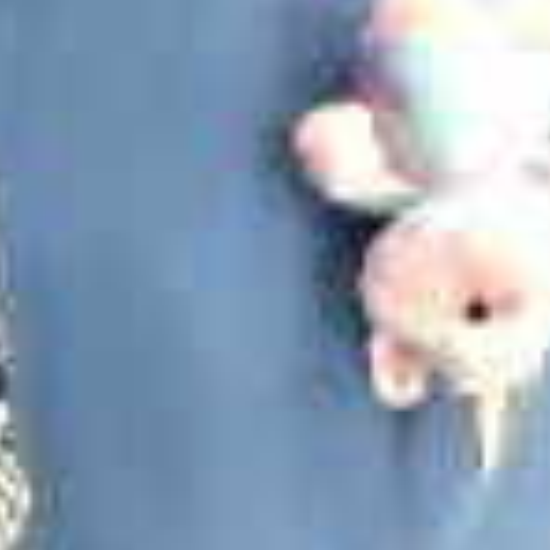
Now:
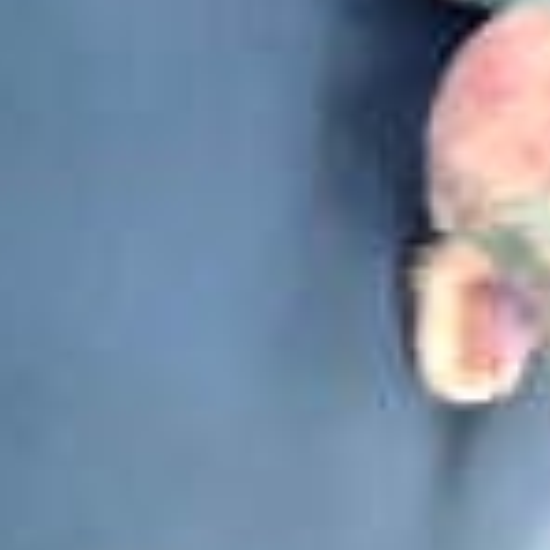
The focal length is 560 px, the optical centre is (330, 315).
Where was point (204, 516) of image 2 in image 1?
[273, 473]
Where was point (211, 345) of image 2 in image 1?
[271, 391]
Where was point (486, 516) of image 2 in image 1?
[427, 475]
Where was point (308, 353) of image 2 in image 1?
[315, 391]
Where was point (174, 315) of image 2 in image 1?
[254, 380]
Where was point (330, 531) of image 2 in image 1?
[336, 481]
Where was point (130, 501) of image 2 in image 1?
[239, 466]
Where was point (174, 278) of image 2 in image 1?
[252, 364]
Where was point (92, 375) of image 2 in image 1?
[221, 408]
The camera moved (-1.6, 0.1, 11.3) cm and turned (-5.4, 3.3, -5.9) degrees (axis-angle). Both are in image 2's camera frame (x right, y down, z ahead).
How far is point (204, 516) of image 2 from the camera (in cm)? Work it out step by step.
In image 1: (273, 473)
Lens distortion: too large to triangulate
Estimated depth ≈ 9.4 cm
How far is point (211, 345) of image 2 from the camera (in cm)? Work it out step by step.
In image 1: (271, 391)
Lens distortion: small
Corrected for the turn = (271, 391) rotated by (5.4, -3.3, 5.9) degrees = (234, 330)
Parallax in x = 234 - 211 = 23 px
Pixels from centre = 234 - 330 = -96 px
Depth = (focal length × move right - pixels from centre × move ahead) / parallax = (560 × (-1.6) - (-96) × 11.3) / 23 = (-896 - (-1084.8)) / 23 = 188.8 / 23 = 8.2 cm
